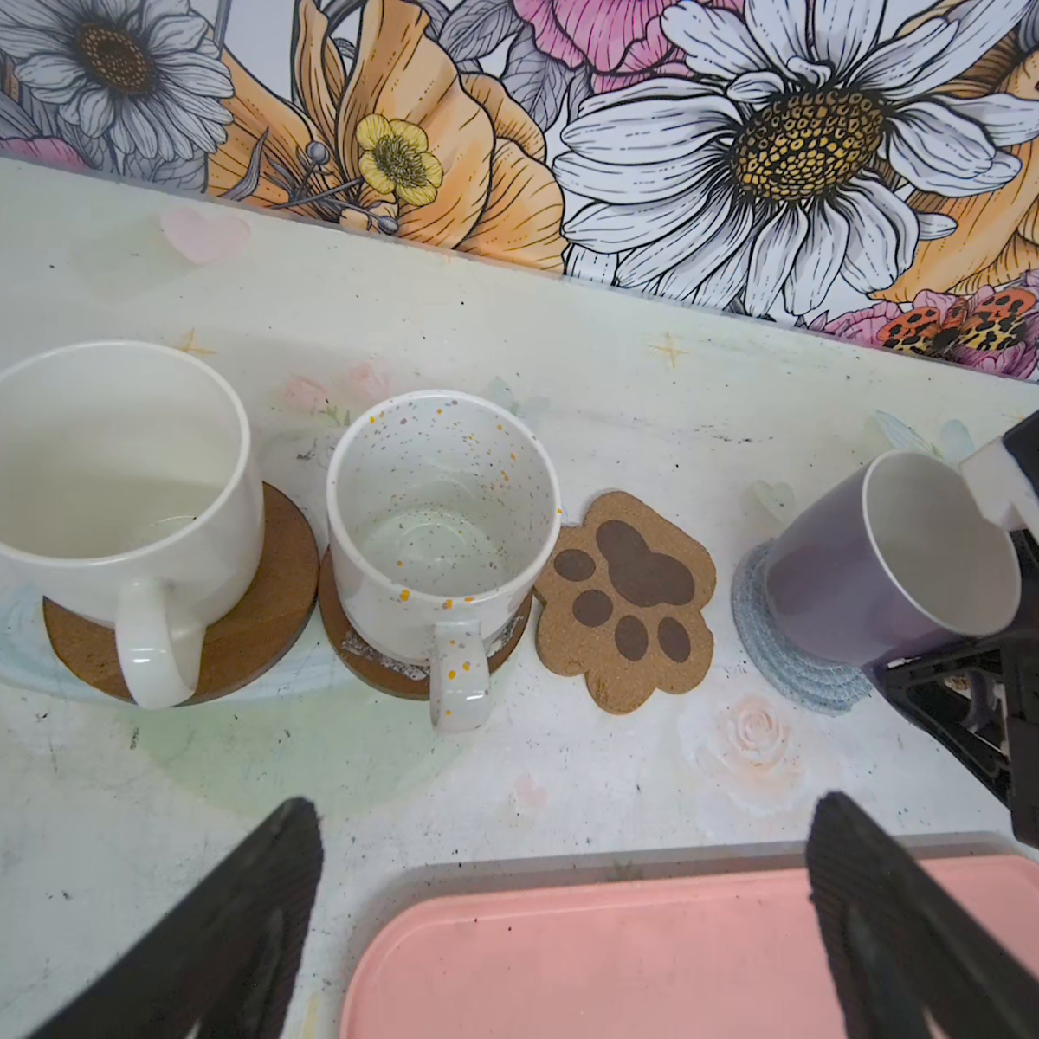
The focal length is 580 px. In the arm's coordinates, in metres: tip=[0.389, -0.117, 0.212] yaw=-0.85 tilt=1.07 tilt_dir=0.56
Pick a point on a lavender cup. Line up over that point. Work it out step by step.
Lavender cup: at (874, 577)
Spot straight below the gripper: (435, 886)
Offset right in the picture ≈ 0.170 m
Offset up in the picture ≈ 0.106 m
Picture right, in the arm's axes = (cos(yaw), sin(yaw)) = (cos(-0.85), sin(-0.85)) = (0.660, -0.751)
Picture up, in the arm's axes = (-sin(yaw), cos(yaw)) = (0.751, 0.660)
Move = offset right · picture right + offset up · picture up = 0.170 · (0.660, -0.751) + 0.106 · (0.751, 0.660) = (0.192, -0.058) m
Goal = tip + move = (0.389, -0.117) + (0.192, -0.058) = (0.581, -0.175) m
Distance to move = √(0.192² + (-0.058)²) = 0.201 m
Already lined up (within 0.02 m)? 0.201 ≥ 0.02, so no
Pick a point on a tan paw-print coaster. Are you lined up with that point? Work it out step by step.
Tan paw-print coaster: at (626, 600)
Spot straight below the gripper: (435, 886)
Offset right in the picture ≈ 0.093 m
Offset up in the picture ≈ 0.131 m
Picture right, in the arm's axes = (cos(yaw), sin(yaw)) = (cos(-0.85), sin(-0.85)) = (0.660, -0.751)
Picture up, in the arm's axes = (-sin(yaw), cos(yaw)) = (0.751, 0.660)
Move = offset right · picture right + offset up · picture up = 0.093 · (0.660, -0.751) + 0.131 · (0.751, 0.660) = (0.160, 0.017) m
Goal = tip + move = (0.389, -0.117) + (0.160, 0.017) = (0.549, -0.100) m
Distance to move = √(0.160² + 0.017²) = 0.161 m
Lined up (within 0.02 m)? 0.161 ≥ 0.02, so no
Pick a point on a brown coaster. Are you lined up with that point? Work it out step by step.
Brown coaster: at (261, 611)
Spot straight below the gripper: (435, 886)
Offset right in the picture ≈ -0.094 m
Offset up in the picture ≈ 0.101 m
Picture right, in the arm's axes = (cos(yaw), sin(yaw)) = (cos(-0.85), sin(-0.85)) = (0.660, -0.751)
Picture up, in the arm's axes = (-sin(yaw), cos(yaw)) = (0.751, 0.660)
Move = offset right · picture right + offset up · picture up = -0.094 · (0.660, -0.751) + 0.101 · (0.751, 0.660) = (0.014, 0.137) m
Goal = tip + move = (0.389, -0.117) + (0.014, 0.137) = (0.403, 0.020) m
Distance to move = √(0.014² + 0.137²) = 0.138 m
Lined up (within 0.02 m)? 0.138 ≥ 0.02, so no
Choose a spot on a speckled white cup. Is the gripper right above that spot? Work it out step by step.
Speckled white cup: at (442, 523)
Spot straight below the gripper: (435, 886)
Offset right in the picture ≈ -0.017 m
Offset up in the picture ≈ 0.152 m
Picture right, in the arm's axes = (cos(yaw), sin(yaw)) = (cos(-0.85), sin(-0.85)) = (0.660, -0.751)
Picture up, in the arm's axes = (-sin(yaw), cos(yaw)) = (0.751, 0.660)
Move = offset right · picture right + offset up · picture up = -0.017 · (0.660, -0.751) + 0.152 · (0.751, 0.660) = (0.103, 0.113) m
Goal = tip + move = (0.389, -0.117) + (0.103, 0.113) = (0.492, -0.004) m
Distance to move = √(0.103² + 0.113²) = 0.153 m
Lined up (within 0.02 m)? 0.153 ≥ 0.02, so no
